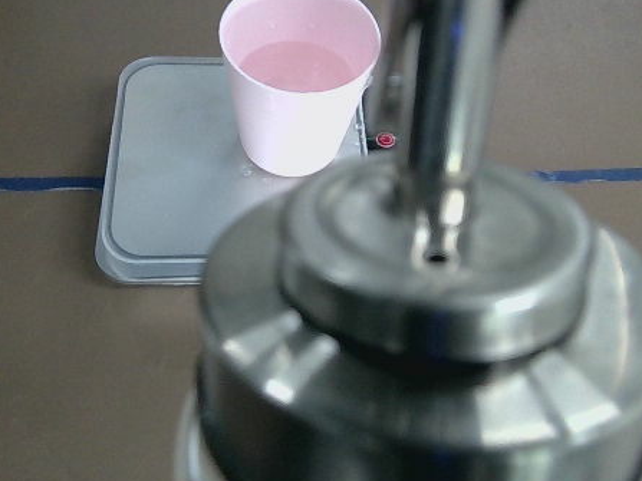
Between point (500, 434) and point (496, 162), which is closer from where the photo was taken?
point (500, 434)

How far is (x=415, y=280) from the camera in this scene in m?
0.140

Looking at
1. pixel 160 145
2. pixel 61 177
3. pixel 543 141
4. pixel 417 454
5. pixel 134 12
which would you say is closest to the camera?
pixel 417 454

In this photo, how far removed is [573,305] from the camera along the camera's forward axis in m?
0.161

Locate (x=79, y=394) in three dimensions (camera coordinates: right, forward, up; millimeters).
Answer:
(-124, 343, -79)

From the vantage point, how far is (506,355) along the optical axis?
14.0cm

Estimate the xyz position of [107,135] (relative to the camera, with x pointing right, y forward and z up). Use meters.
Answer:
(-0.137, 0.424, 0.067)

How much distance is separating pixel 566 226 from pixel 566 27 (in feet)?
1.221

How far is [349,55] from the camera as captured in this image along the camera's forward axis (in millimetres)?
342

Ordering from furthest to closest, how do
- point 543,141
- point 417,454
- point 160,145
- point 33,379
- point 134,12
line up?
point 134,12
point 543,141
point 160,145
point 33,379
point 417,454

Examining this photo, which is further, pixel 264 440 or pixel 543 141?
pixel 543 141

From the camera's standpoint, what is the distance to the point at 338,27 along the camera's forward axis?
337 millimetres

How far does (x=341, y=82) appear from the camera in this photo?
1.198 feet

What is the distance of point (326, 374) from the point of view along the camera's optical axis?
0.433 feet

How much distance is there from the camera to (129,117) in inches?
15.11

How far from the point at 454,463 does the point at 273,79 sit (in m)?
0.288

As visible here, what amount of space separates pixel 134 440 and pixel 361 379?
239 millimetres

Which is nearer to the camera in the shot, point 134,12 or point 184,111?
point 184,111

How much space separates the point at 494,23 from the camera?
0.134 meters

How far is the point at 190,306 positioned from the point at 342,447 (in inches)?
10.17

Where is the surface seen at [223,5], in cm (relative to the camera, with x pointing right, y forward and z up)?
(-7.3, 48.9, 17.5)

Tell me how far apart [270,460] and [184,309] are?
0.246 m

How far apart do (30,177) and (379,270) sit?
328mm
